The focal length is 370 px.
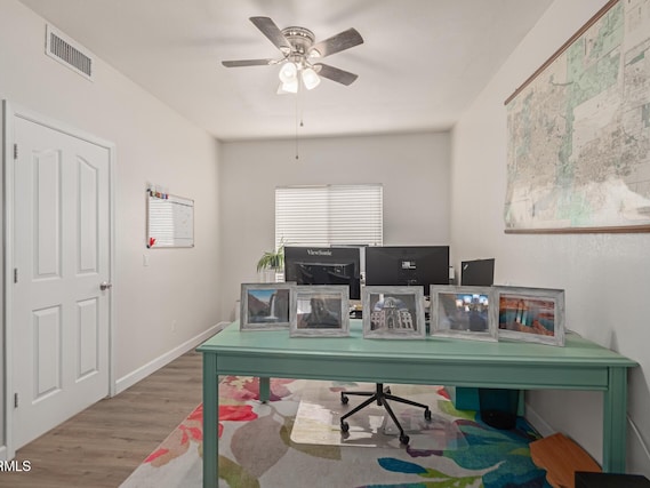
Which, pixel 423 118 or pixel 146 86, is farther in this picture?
pixel 423 118

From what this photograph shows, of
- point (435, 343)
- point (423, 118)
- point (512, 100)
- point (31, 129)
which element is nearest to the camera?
point (435, 343)

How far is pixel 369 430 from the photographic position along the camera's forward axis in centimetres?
245

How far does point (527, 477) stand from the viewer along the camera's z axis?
197 cm

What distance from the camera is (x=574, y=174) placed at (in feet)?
6.37

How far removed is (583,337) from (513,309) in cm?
46

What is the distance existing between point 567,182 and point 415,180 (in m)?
3.00

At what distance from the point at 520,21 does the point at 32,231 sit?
3415 millimetres

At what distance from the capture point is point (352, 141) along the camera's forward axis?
5035 millimetres

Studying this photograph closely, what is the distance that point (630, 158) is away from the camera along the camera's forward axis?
1.56 meters

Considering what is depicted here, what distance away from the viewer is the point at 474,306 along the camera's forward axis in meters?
1.82

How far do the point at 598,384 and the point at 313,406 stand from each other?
6.16 feet

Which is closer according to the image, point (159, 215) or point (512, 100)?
point (512, 100)

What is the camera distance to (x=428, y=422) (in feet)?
8.39

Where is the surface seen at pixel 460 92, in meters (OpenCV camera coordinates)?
(1.30, -1.46, 3.56)

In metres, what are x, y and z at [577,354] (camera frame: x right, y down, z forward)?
(1.08, 0.47, 1.60)

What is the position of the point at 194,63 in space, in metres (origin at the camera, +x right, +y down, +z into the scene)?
(-1.04, -1.44, 2.90)

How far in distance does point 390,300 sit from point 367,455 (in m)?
1.00

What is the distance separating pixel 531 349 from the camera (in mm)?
1665

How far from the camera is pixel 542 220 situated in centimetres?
226

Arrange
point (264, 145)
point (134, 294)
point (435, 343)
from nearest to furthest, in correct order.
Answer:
point (435, 343) < point (134, 294) < point (264, 145)

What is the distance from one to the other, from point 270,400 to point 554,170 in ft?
8.28

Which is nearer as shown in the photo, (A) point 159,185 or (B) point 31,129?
(B) point 31,129
